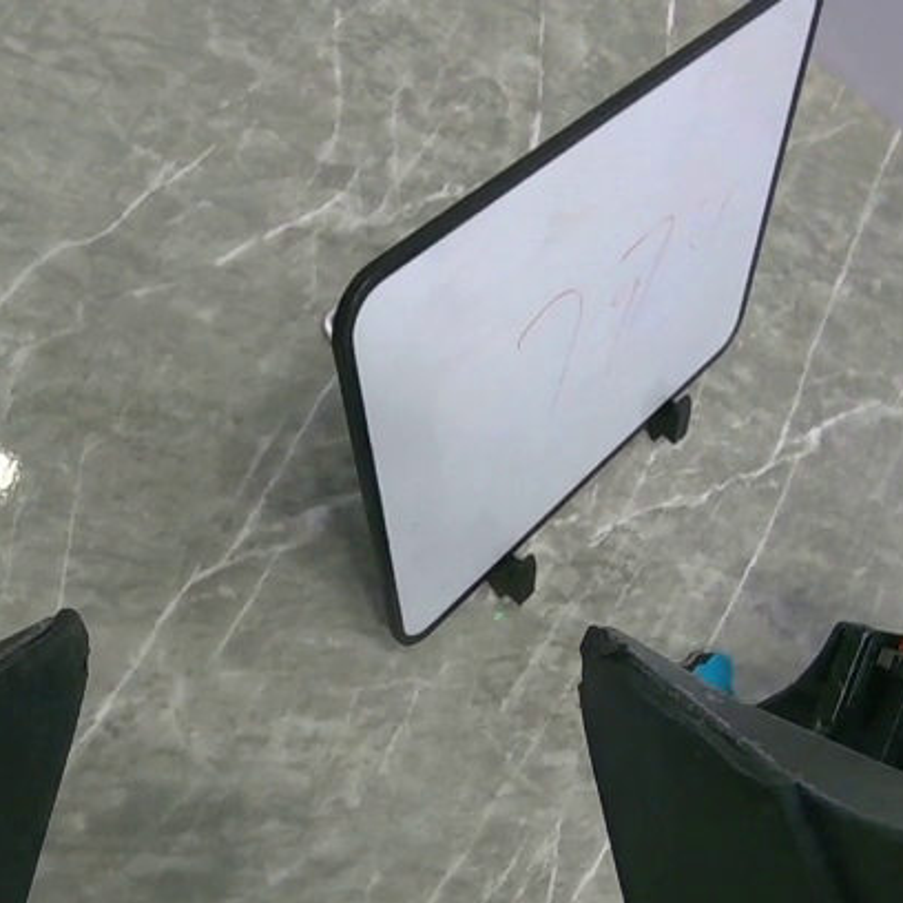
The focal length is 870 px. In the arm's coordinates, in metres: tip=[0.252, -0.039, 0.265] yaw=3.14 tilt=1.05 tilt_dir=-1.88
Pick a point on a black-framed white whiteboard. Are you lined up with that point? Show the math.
Black-framed white whiteboard: pixel (516, 337)
Where the gripper would land if lowered straight down: (80, 625)
Error right in the picture: about 0.145 m
Error up in the picture: about 0.117 m
Picture right, in the arm's axes = (cos(yaw), sin(yaw)) = (cos(3.14), sin(3.14)) = (-1.000, 0.002)
Picture up, in the arm's axes = (-sin(yaw), cos(yaw)) = (-0.002, -1.000)
Move = error right * picture right + error up * picture up = 0.145 * (-1.000, 0.002) + 0.117 * (-0.002, -1.000) = (-0.145, -0.117) m
New position = tip + move = (0.252, -0.039) + (-0.145, -0.117) = (0.107, -0.156) m
Length of the move = sqrt((-0.145)^2 + (-0.117)^2) = 0.186 m
Lined up (within 0.02 m)? 0.186 >= 0.02, so no
